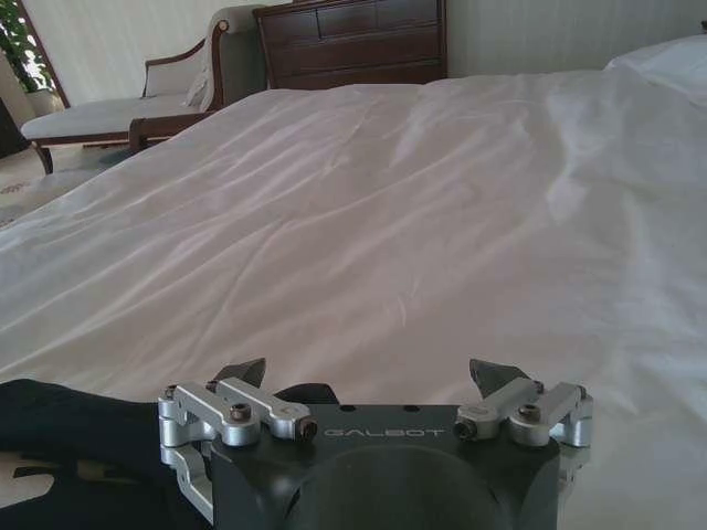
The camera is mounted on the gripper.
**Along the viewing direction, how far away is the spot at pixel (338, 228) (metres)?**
approximately 0.525 m

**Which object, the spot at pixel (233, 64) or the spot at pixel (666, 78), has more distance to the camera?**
the spot at pixel (233, 64)

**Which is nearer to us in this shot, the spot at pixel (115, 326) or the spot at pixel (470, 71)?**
the spot at pixel (115, 326)

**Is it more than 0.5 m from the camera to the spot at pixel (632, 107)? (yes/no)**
yes

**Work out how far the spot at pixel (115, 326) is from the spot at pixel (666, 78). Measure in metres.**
approximately 1.133 m

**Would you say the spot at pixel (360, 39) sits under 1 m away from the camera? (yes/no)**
no

